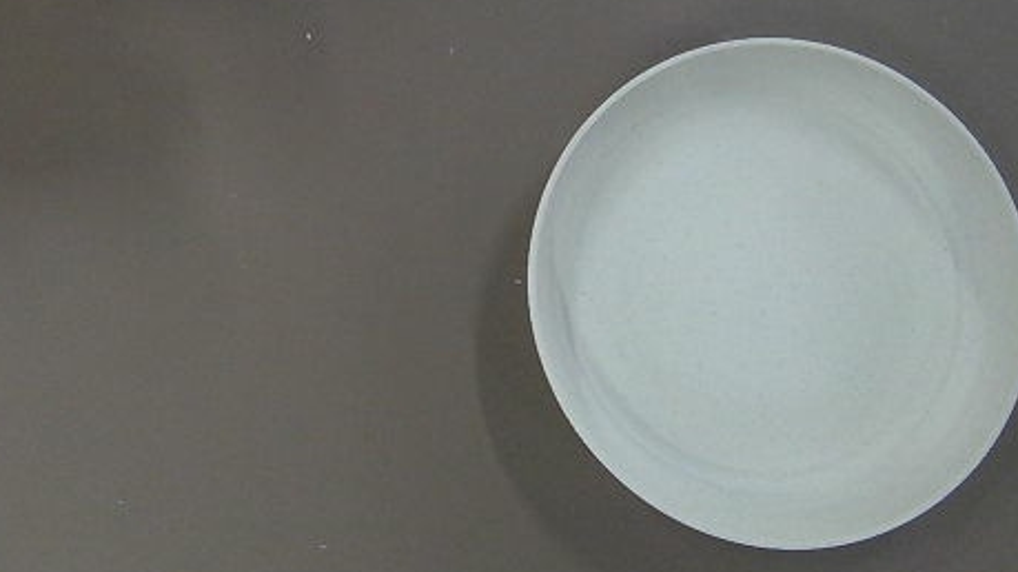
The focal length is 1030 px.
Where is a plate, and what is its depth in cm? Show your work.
Location: (779, 284)
Opposite edges: (598, 110), (964, 476)
Apparent size = √((964 - 598)² + (476 - 110)²) = 518 px
Physical size ≈ 19.9 cm
Depth = focal length · physical size / apparent size = 1030 · 19.9 / 518 = 39.6 cm
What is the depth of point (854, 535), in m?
0.392
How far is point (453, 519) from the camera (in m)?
0.411
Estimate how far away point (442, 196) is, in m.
0.426
